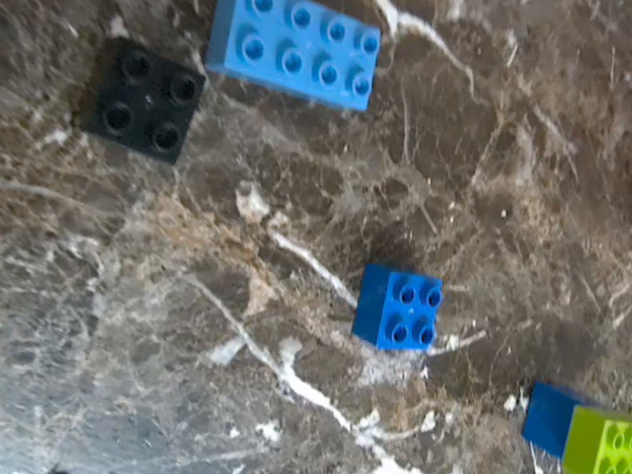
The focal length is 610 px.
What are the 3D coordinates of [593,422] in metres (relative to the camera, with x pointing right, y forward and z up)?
(0.144, 0.317, -0.088)

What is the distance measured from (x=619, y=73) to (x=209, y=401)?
0.30 meters

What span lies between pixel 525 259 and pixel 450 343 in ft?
0.22

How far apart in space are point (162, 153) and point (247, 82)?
0.167 ft

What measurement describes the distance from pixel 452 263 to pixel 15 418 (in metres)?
0.20

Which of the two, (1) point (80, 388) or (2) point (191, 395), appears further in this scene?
(2) point (191, 395)

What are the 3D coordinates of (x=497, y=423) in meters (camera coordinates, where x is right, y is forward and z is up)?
(0.104, 0.353, -0.097)

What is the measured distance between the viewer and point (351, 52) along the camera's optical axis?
23.8cm

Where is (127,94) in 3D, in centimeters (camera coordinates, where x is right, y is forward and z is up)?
(-5.9, 19.8, 4.4)

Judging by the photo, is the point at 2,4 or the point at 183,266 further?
the point at 183,266

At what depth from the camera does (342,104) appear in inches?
9.58

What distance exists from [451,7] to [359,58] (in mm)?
77

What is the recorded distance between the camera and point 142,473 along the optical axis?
0.25 m

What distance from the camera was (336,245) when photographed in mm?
275

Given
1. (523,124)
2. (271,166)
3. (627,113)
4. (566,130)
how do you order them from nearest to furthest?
1. (271,166)
2. (523,124)
3. (566,130)
4. (627,113)

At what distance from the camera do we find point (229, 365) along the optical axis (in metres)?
0.26

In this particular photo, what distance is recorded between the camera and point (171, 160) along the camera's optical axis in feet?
0.69

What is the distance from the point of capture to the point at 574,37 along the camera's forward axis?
1.106 feet

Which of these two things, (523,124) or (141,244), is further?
(523,124)

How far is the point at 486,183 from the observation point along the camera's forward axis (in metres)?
0.32

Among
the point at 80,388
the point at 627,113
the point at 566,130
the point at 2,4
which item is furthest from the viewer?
the point at 627,113

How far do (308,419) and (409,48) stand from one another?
0.16 meters

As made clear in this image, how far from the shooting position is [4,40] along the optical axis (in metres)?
0.20
